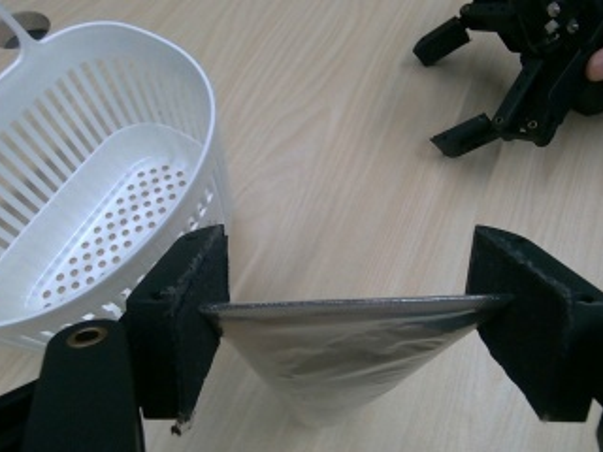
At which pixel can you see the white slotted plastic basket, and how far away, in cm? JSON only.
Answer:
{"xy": [55, 198], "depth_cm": 24.4}

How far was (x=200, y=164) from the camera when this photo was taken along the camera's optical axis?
17.0 cm

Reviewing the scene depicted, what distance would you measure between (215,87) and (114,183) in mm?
113

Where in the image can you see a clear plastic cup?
(338,351)

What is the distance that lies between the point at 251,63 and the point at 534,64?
0.213 metres

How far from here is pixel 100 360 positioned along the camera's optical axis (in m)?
0.061

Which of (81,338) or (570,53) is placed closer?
(81,338)

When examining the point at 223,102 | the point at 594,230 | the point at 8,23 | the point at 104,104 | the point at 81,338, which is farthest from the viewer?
the point at 223,102

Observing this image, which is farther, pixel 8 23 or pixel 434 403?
pixel 434 403

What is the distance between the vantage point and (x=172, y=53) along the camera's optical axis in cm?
20.6

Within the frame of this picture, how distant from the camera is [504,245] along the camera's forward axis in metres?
0.086

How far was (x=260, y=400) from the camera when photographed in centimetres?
22.1

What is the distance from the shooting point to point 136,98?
24.8 cm

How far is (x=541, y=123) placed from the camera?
0.236 meters

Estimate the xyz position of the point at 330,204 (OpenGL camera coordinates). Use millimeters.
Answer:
(20, 15, -280)

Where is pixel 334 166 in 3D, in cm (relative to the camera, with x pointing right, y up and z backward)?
(2.4, 4.3, -29.4)

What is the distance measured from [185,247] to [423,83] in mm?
302

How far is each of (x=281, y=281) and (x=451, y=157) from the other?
0.153 m

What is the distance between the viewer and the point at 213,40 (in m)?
0.356
